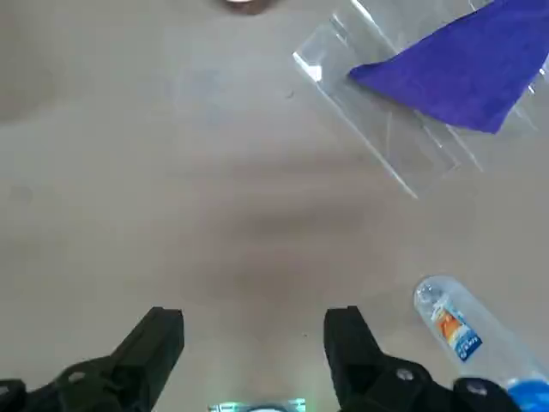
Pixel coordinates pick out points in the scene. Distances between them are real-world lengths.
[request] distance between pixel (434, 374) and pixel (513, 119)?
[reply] Approximately 485 mm
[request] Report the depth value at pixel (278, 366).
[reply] Approximately 642 mm
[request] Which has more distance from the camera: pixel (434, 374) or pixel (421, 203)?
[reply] Pixel (434, 374)
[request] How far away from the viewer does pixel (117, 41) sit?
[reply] Approximately 475 mm
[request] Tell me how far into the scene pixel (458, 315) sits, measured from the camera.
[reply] Approximately 499 mm
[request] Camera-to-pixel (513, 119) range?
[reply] Approximately 503 mm
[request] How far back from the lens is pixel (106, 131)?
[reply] Approximately 513 mm
